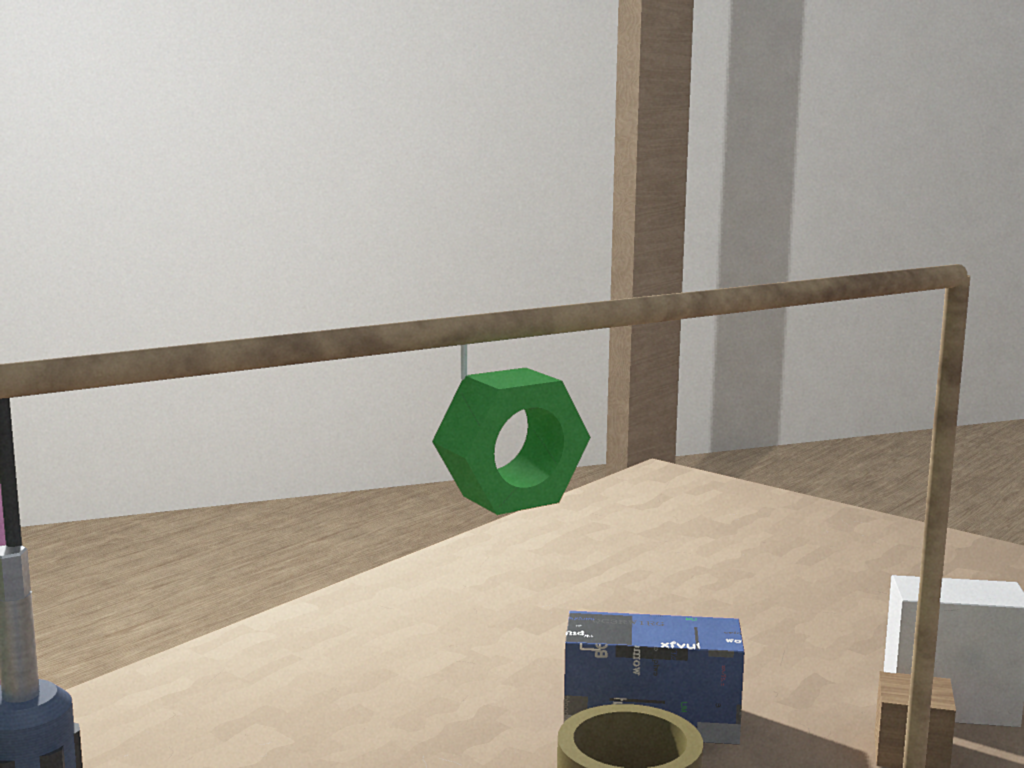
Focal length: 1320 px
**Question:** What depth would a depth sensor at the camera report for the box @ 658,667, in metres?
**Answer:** approximately 0.96 meters

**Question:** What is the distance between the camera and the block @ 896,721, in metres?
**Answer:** approximately 0.93 meters

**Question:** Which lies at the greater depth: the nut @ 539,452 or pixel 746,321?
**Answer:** pixel 746,321

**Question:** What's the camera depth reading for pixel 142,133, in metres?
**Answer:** approximately 3.11 meters

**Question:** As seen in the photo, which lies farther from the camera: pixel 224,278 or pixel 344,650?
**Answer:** pixel 224,278

